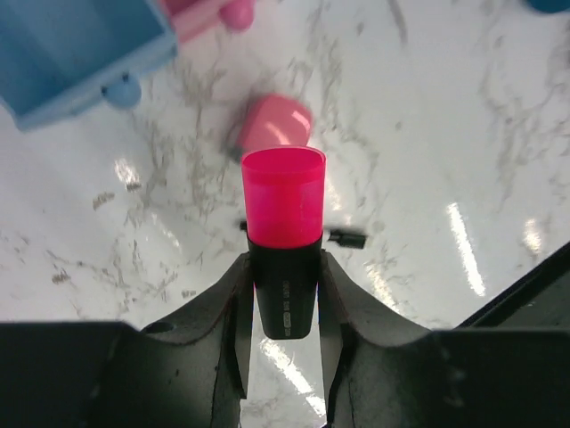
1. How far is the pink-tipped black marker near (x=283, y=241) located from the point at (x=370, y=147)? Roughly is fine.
184 millimeters
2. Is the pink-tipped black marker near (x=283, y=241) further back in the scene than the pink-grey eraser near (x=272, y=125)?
no
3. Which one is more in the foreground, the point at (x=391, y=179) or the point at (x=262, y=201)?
the point at (x=262, y=201)
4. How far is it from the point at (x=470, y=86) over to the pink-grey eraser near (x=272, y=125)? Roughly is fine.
182 millimeters
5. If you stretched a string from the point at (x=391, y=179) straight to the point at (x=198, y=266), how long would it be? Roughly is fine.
171 millimeters
